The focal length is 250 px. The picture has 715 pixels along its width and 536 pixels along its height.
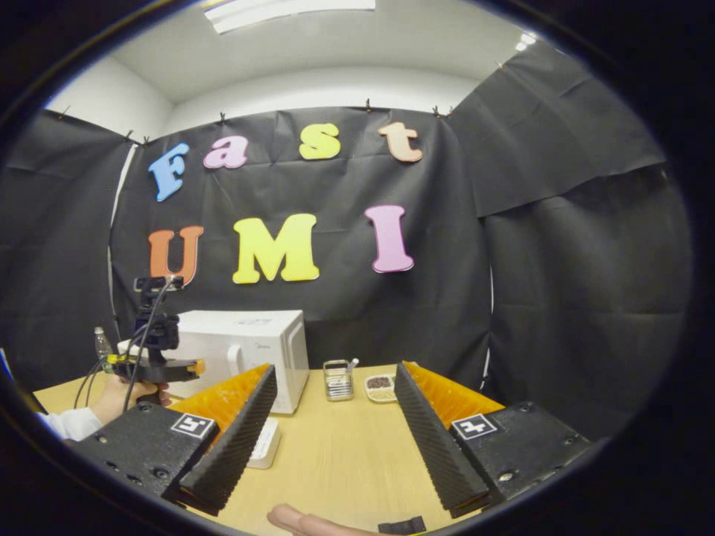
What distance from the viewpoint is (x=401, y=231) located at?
0.928m

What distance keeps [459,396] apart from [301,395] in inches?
23.52

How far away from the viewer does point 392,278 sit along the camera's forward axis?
913 mm

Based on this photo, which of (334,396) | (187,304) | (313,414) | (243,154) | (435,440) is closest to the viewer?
(435,440)

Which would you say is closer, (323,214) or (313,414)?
(313,414)

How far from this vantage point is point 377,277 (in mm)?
910

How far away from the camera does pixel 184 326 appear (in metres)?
0.461

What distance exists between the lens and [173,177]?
82.5cm

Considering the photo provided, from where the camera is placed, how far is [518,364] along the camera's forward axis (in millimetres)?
684

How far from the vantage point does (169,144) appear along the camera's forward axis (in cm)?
82.1

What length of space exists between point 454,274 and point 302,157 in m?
0.880

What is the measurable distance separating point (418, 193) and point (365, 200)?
22.8cm

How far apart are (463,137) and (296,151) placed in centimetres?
81.4

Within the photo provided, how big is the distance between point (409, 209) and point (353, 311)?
0.514m

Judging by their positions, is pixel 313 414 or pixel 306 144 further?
pixel 306 144

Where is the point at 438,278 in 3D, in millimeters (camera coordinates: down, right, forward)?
(48, 328, 923)

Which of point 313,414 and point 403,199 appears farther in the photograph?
point 403,199

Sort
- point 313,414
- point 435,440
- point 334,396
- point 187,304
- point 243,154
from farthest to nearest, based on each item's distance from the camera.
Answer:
point 243,154 > point 187,304 > point 334,396 > point 313,414 > point 435,440

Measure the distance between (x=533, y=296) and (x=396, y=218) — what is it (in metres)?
0.631

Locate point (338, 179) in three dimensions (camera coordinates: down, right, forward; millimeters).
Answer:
(-434, -74, 964)

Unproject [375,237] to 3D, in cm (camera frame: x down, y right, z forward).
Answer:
(-13.4, 7.0, 92.5)

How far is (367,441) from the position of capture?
13.86 inches

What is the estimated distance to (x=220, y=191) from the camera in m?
0.907
